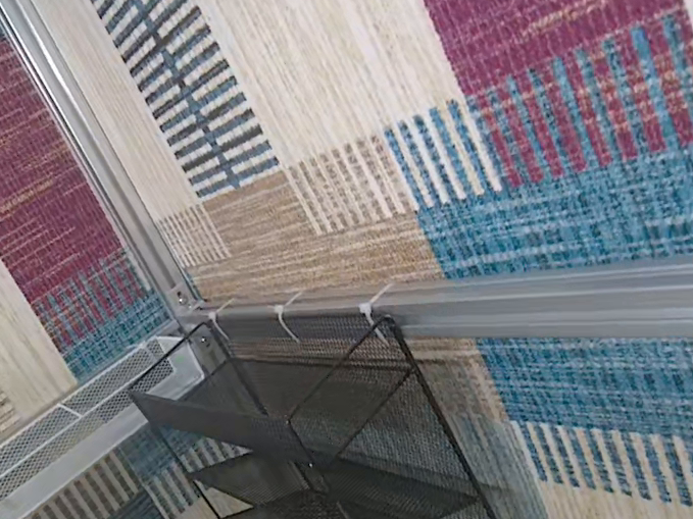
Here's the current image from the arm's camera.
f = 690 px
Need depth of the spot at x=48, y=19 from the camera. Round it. 0.76 metres
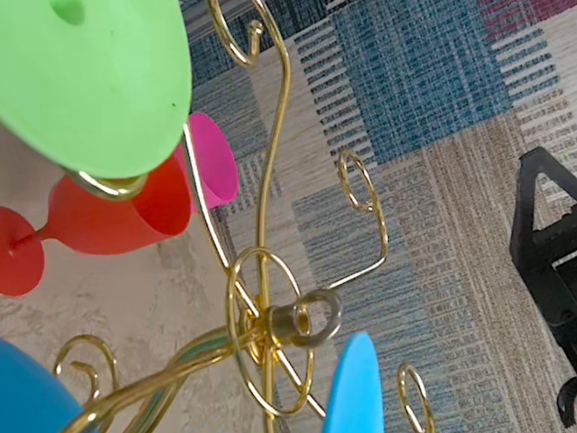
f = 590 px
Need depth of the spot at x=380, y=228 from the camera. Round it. 0.81 metres
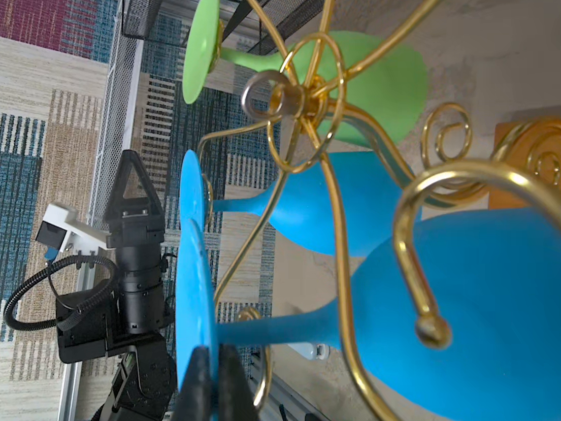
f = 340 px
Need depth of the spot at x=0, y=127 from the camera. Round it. 0.55 metres
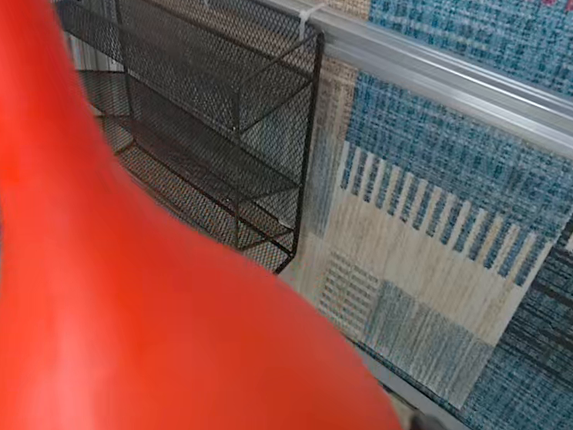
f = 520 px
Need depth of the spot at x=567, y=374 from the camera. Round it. 0.58 metres
